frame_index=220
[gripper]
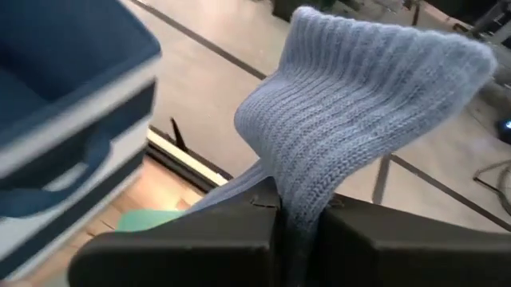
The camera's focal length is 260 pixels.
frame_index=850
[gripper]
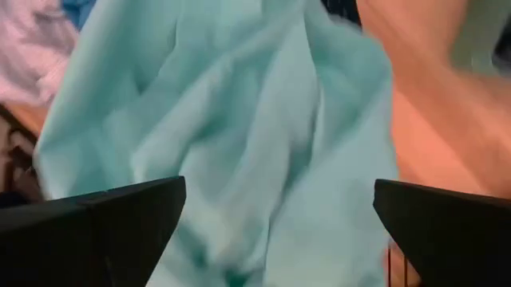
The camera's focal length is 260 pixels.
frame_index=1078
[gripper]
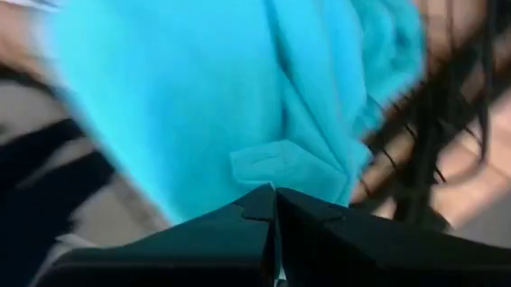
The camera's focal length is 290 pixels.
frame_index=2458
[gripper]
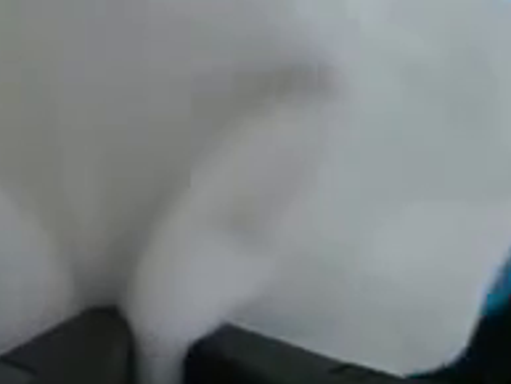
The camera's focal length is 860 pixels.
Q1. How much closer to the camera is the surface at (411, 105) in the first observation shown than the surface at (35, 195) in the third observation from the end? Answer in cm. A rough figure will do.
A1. 23

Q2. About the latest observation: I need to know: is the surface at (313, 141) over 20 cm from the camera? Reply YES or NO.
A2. NO

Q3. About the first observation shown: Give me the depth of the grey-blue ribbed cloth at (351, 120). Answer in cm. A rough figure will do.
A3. 8

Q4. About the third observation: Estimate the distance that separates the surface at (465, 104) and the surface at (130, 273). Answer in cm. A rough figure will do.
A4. 35

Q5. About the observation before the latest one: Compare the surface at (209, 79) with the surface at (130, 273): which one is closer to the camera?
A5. surface at (130, 273)

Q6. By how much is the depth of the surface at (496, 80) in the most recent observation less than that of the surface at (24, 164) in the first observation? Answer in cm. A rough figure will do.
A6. 6

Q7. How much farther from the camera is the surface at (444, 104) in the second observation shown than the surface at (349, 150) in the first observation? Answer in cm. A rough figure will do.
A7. 21

